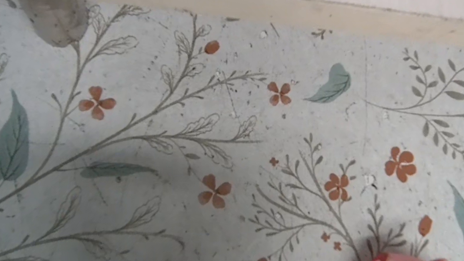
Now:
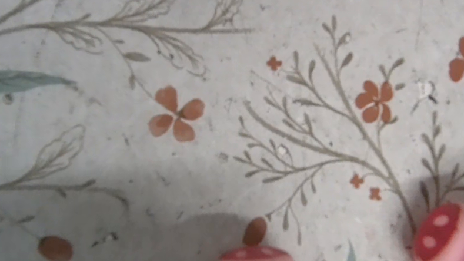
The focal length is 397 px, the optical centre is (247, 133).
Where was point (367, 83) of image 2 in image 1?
[332, 175]
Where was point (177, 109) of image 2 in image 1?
[215, 188]
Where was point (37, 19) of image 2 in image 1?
[137, 133]
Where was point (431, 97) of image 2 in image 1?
[373, 185]
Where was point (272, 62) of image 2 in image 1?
[273, 160]
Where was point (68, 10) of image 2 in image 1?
[154, 128]
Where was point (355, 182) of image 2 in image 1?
[324, 238]
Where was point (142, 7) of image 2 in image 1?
[196, 127]
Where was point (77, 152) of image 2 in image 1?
[155, 212]
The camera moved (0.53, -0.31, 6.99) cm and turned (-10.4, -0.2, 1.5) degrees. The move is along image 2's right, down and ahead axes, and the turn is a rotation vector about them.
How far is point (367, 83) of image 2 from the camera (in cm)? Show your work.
Same point in image 1: (332, 175)
Lens distortion: small
Corrected for the turn = (332, 175) rotated by (10.4, 0.2, -1.5) degrees = (333, 100)
Shift in x = 333 − 367 = -34 px
Pixels from centre = 333 − 247 = 86 px
Depth = (focal length × move right − pixels from centre × move ahead) / shift = (397 × 0.53 − 86 × 6.99) / (-34) = (210.41 − 601.14) / (-34) = -390.73 / (-34) = 11.5 cm
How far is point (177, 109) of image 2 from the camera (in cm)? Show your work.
Same point in image 1: (215, 188)
Lens distortion: small
Corrected for the turn = (215, 188) rotated by (10.4, 0.2, -1.5) degrees = (217, 116)
Shift in x = 217 − 177 = 40 px
Pixels from centre = 217 − 247 = -30 px
Depth = (focal length × move right − pixels from centre × move ahead) / shift = (397 × 0.53 − (-30) × 6.99) / 40 = (210.41 − (-209.7)) / 40 = 420.11 / 40 = 10.5 cm
